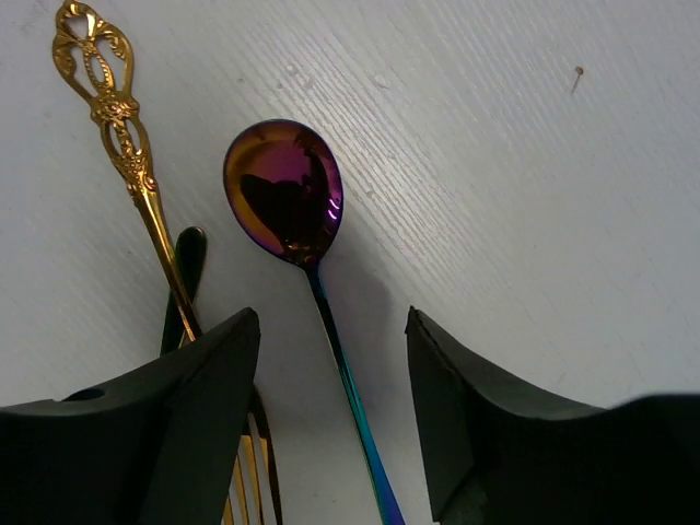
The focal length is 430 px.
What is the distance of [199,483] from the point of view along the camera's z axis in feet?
0.296

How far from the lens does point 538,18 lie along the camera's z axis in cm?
15.8

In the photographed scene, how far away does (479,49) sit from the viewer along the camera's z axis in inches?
6.24

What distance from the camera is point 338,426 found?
18.2 centimetres

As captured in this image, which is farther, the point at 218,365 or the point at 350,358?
the point at 350,358

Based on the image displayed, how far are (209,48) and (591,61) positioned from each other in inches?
5.63

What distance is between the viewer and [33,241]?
6.16 inches

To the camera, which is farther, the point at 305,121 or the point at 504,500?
the point at 305,121

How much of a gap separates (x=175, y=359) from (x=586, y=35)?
7.13 inches

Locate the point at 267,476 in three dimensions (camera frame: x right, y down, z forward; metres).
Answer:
(-0.036, 0.089, 0.183)

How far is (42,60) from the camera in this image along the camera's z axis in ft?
0.479

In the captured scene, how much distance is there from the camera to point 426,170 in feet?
0.541

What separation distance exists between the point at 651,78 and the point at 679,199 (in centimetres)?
5.1

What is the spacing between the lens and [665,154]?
0.565 feet

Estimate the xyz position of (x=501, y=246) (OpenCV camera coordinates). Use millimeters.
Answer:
(61, -9, 174)

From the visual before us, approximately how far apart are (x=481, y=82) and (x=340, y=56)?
5.4cm

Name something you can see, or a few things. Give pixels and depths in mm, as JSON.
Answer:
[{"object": "green-tinted handle", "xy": [188, 257], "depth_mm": 161}, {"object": "iridescent purple spoon", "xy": [284, 191], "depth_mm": 139}, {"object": "ornate gold fork", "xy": [120, 153], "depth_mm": 153}]

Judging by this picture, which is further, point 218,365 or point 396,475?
point 396,475
